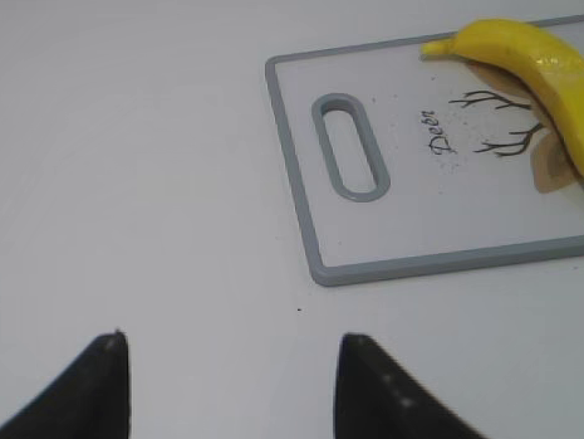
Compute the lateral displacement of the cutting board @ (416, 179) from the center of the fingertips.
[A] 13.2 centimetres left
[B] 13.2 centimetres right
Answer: [B]
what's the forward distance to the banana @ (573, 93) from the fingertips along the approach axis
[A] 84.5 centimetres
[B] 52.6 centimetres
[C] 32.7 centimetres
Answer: [C]
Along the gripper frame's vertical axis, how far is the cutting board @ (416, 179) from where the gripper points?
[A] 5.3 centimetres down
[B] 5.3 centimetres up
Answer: [A]
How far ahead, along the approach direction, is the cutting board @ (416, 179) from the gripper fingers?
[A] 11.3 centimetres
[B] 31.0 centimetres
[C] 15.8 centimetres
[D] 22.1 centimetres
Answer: [B]
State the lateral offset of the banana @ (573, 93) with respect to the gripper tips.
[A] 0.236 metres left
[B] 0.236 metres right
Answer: [B]
